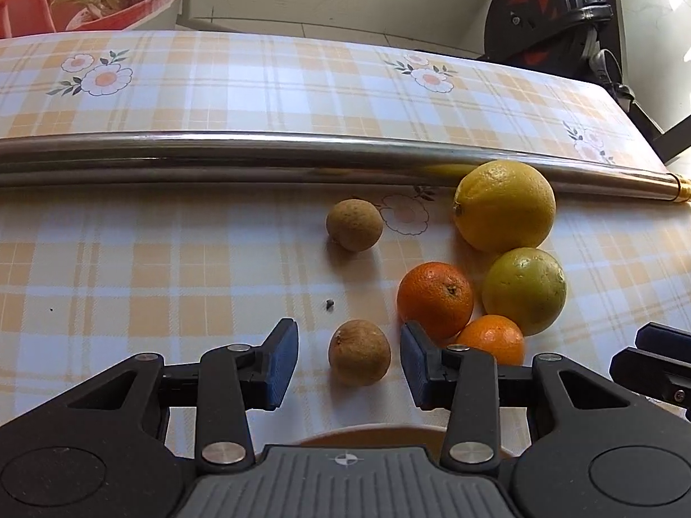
depth of the small brown fruit located at x=359, y=355: 17 centimeters.
the small brown fruit located at x=359, y=355 span across: 3 centimeters.
